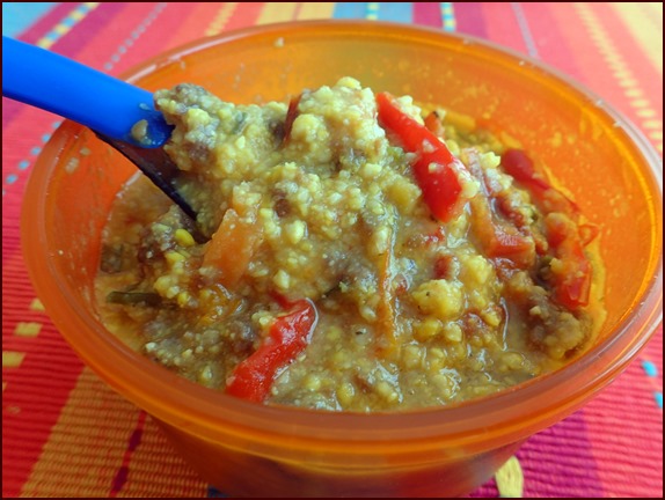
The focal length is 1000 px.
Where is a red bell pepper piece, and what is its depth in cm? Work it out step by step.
Position in the image: (426, 161)
Edges: (382, 93), (459, 212)
Span in pixels = sqrt((459 - 382)^2 + (212 - 93)^2) = 142 px
Real span: about 2.7 cm
Depth = focal length * real span / span in pixels = 1000 * 2.7 / 142 = 19.0 cm
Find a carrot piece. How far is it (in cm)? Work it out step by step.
Position in the image: (233, 247)
Edges: (220, 282), (250, 214)
Span in pixels = sqrt((250 - 220)^2 + (282 - 214)^2) = 74 px
Real span: about 1.4 cm
Depth = focal length * real span / span in pixels = 1000 * 1.4 / 74 = 18.9 cm
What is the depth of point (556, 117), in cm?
22.9
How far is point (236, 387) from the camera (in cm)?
17.2
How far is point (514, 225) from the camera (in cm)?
19.9
